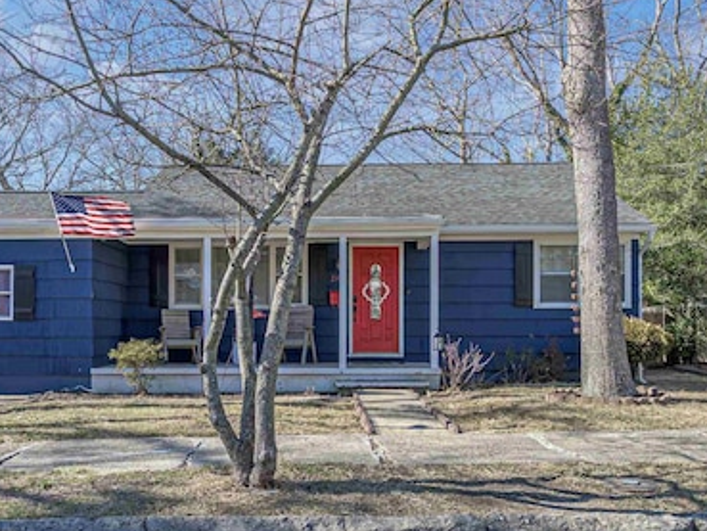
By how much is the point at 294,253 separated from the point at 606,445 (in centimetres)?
360

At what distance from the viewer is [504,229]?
40.7ft

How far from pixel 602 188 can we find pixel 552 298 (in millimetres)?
3443

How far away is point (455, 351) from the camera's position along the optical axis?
11403mm

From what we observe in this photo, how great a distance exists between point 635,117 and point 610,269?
15277mm

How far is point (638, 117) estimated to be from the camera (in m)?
23.1

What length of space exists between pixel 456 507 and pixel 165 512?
1.74 meters

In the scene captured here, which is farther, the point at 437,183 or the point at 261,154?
the point at 437,183

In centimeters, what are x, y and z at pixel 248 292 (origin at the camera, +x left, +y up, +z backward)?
(71, -18, -519)

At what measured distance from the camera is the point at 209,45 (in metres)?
5.32

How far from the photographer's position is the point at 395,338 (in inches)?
508

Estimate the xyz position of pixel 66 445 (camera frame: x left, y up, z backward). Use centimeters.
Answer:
(261, -163, -682)

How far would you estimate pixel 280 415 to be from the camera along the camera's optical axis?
876 centimetres

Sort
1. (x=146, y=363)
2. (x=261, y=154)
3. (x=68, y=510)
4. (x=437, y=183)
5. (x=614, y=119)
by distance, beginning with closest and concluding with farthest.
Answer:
(x=68, y=510) < (x=261, y=154) < (x=146, y=363) < (x=437, y=183) < (x=614, y=119)

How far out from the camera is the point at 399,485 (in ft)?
17.2

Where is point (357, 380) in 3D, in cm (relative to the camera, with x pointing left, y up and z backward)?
(-4, -166, -1130)

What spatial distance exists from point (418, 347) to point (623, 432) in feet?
17.5

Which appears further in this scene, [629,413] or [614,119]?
[614,119]

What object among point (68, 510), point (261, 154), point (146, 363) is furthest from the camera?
point (146, 363)

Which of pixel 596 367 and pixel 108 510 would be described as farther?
pixel 596 367

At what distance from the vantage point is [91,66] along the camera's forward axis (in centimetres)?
462

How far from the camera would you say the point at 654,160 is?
21256 mm

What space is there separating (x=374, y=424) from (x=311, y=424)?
2.18 feet
